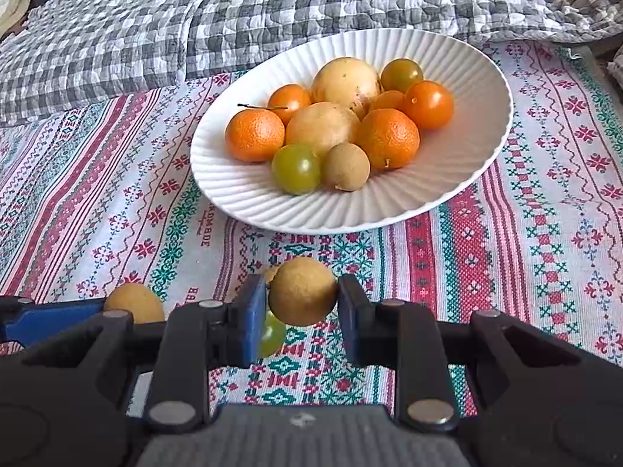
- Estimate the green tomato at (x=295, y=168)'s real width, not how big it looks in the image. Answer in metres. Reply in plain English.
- Approximately 0.028m.
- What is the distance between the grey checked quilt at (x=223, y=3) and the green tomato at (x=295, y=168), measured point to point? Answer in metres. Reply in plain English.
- Roughly 0.277m in a straight line.
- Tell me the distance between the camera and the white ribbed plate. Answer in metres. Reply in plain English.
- I'd estimate 0.235m.
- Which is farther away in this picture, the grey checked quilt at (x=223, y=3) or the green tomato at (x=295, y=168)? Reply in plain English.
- It's the grey checked quilt.
